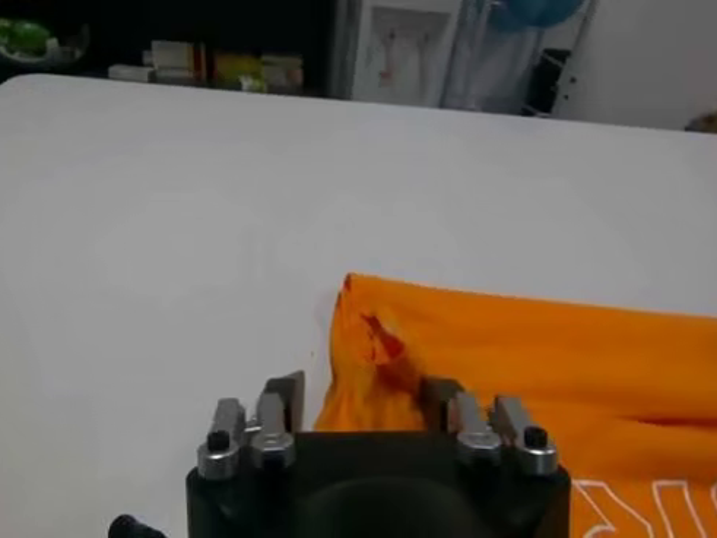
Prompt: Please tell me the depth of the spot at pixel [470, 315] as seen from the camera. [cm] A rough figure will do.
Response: Looks like 27 cm.

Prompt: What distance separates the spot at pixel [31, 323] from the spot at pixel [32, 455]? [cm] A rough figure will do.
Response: The distance is about 8 cm.

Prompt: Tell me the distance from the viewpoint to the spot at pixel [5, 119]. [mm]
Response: I'd estimate 407 mm.

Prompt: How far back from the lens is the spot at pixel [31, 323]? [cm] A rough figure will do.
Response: 23 cm.

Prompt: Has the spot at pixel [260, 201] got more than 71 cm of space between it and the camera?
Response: No.

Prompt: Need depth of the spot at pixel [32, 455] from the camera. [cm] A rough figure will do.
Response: 18 cm, roughly.

